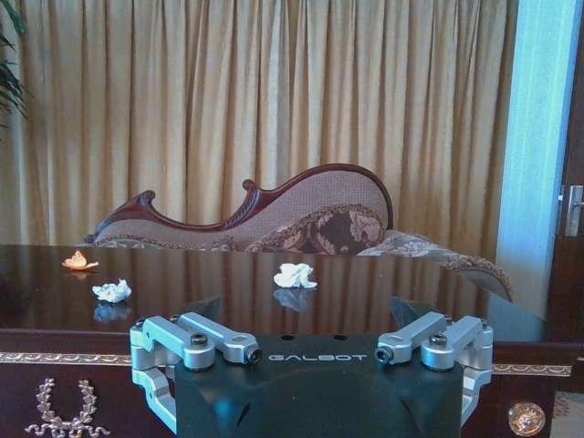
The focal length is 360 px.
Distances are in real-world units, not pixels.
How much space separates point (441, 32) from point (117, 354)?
2.848 m

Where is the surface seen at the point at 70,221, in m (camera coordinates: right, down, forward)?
(-1.535, 0.001, 2.505)

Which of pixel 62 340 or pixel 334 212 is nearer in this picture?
pixel 62 340

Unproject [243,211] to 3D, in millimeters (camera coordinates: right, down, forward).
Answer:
(-252, -56, 2013)

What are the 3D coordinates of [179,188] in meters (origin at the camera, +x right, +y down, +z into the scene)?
(-0.751, -0.226, 2.465)

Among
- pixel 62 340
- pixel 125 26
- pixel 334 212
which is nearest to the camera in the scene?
pixel 62 340

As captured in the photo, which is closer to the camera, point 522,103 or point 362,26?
point 522,103

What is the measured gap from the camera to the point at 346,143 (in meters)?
2.542

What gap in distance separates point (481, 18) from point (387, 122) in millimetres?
978

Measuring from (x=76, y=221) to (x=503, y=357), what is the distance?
2.736 m

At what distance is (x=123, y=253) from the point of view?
2.474 ft

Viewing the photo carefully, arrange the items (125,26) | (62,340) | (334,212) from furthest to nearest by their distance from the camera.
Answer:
(125,26), (334,212), (62,340)

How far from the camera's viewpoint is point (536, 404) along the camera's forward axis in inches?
16.54

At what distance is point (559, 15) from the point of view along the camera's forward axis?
1748 millimetres

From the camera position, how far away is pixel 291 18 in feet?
7.998

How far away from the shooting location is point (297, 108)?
249.8 cm

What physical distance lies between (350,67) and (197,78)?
1.060m

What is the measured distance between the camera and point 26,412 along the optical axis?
0.411m

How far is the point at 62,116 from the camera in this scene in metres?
2.416

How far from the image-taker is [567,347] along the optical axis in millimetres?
404

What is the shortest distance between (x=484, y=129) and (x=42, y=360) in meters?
2.849

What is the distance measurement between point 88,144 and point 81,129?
114 millimetres

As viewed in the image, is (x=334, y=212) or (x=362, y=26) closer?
(x=334, y=212)
